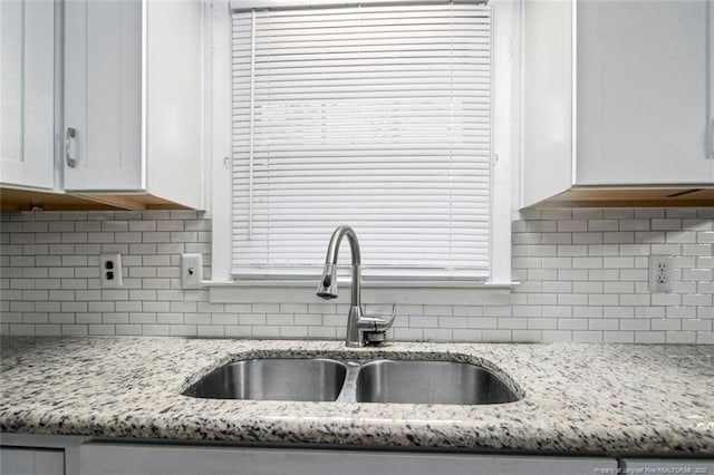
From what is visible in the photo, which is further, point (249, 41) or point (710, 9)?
point (249, 41)

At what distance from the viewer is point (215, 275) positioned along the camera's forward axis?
1.39 metres

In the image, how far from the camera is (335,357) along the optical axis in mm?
1241

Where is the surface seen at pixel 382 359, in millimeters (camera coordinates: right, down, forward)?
(80, 390, 1227)

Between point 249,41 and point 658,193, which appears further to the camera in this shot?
point 249,41

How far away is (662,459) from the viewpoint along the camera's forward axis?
2.40 ft

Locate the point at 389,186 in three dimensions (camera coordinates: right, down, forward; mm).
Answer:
(117, -180, 1363)

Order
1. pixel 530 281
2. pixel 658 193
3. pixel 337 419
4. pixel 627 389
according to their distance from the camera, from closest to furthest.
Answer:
pixel 337 419 < pixel 627 389 < pixel 658 193 < pixel 530 281

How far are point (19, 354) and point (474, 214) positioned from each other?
1.54 meters

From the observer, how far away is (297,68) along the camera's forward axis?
138cm

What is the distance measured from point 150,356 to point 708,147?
5.35 feet

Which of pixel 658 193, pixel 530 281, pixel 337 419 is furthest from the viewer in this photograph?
pixel 530 281

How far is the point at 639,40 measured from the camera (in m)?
0.98

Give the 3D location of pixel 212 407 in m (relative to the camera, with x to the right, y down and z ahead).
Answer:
(-0.30, 0.35, 0.80)

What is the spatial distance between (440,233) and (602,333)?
65cm

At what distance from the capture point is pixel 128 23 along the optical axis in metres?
1.05

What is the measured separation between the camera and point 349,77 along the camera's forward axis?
137cm

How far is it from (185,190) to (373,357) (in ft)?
2.72

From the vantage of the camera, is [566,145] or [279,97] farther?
[279,97]

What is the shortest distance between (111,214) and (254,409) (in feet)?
3.38

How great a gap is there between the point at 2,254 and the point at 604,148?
2.02 m

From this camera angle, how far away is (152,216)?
4.61 ft

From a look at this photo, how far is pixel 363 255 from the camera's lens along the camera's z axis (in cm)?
137
